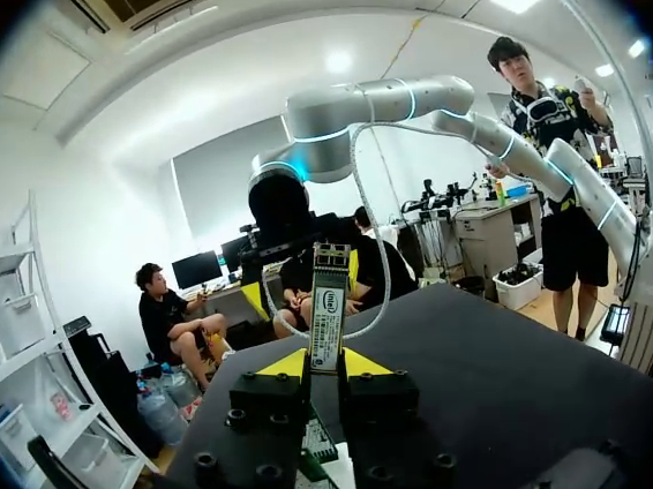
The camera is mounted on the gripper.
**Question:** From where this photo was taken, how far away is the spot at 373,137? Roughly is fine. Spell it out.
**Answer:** two hundred eighty-nine centimetres

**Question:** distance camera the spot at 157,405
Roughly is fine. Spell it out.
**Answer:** ninety-six centimetres

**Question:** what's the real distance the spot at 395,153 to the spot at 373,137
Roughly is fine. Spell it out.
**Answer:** thirty-five centimetres

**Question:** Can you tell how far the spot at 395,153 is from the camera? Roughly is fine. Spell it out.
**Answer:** two hundred ninety-one centimetres

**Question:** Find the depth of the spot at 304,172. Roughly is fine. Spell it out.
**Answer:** forty-three centimetres

